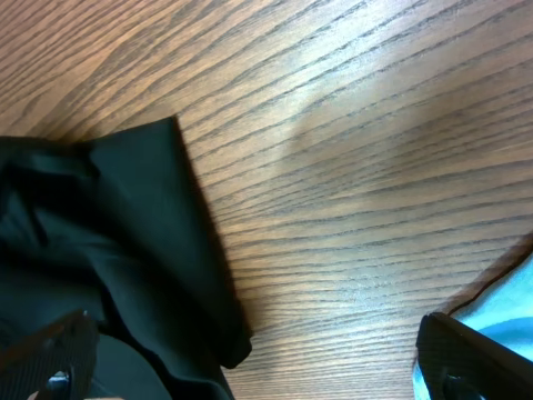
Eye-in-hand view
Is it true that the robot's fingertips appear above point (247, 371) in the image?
yes
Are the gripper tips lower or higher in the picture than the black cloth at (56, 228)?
lower
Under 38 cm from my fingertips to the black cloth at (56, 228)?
yes
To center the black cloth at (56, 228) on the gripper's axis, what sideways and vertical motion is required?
11.6 cm left and 3.0 cm down
